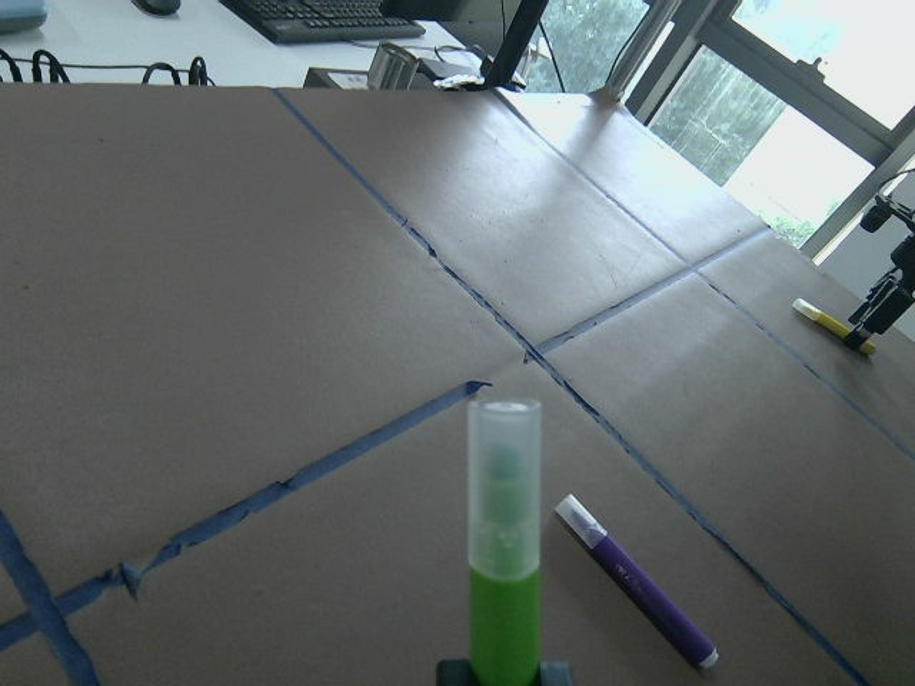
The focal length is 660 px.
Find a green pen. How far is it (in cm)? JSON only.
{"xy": [503, 429], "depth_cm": 13.9}
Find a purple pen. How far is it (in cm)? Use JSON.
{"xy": [644, 592], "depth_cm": 42.7}
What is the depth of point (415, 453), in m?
0.44
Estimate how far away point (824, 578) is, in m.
0.54
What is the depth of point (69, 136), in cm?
50.3
